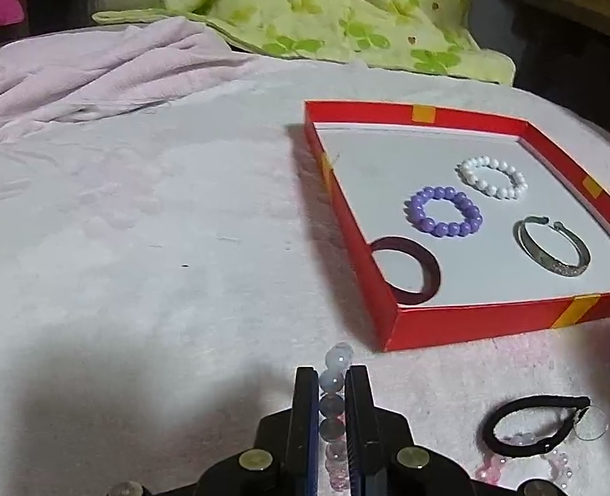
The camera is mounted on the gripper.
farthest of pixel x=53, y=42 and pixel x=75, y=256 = pixel x=53, y=42
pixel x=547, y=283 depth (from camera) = 247 mm
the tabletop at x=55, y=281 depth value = 227 mm
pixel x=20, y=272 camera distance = 229 mm
